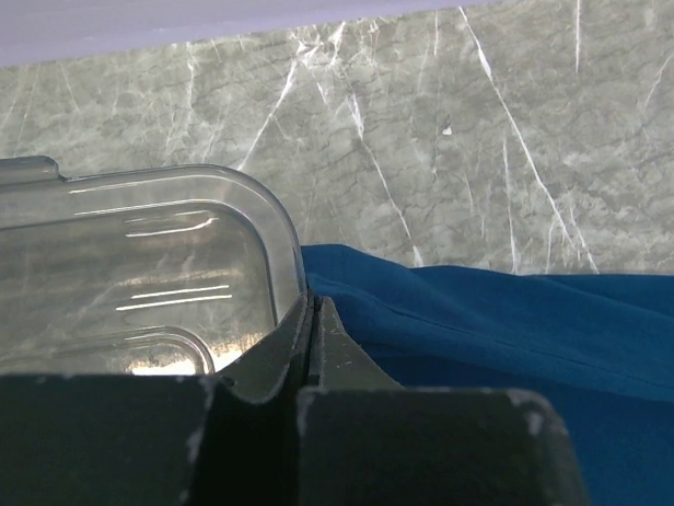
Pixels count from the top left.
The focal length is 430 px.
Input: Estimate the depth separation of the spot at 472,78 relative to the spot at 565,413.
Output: 4.3 cm.
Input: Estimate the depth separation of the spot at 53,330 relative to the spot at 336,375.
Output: 16.4 cm.
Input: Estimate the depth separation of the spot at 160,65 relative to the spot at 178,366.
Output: 3.9 cm.
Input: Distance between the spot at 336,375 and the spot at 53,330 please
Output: 23.4 cm.
